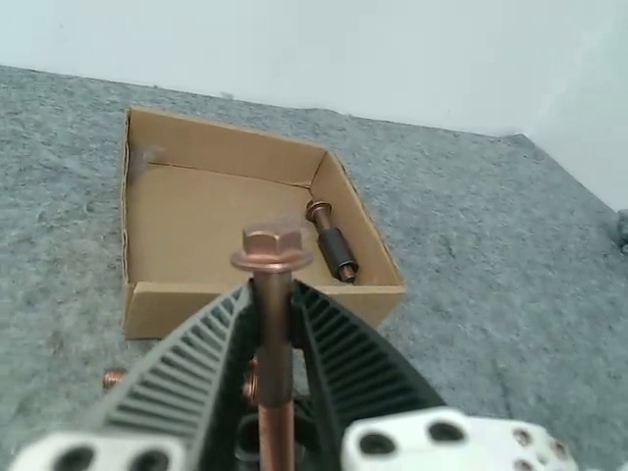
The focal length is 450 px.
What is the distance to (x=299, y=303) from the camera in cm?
12.2

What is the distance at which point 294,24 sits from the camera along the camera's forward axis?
55.9cm

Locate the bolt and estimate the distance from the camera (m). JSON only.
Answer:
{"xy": [273, 257], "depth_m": 0.129}

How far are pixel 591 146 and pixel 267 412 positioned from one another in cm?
88.1

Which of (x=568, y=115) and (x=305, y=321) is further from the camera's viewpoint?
(x=568, y=115)

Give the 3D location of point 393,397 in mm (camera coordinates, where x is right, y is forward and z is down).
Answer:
(17, 88, 32)

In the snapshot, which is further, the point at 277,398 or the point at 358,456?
the point at 277,398

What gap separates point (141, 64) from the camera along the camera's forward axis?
0.538m

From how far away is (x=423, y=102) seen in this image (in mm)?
724

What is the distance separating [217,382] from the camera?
0.301 ft

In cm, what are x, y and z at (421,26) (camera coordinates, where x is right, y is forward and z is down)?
(16.0, 61.8, -28.6)

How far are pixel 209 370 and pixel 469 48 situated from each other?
27.87 inches

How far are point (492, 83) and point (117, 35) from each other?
577 mm

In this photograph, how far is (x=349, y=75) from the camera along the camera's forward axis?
638 mm

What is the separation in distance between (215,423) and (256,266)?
0.050 m

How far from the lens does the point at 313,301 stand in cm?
12.7

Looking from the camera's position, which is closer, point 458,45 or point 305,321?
point 305,321

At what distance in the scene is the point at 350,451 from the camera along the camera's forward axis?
73mm
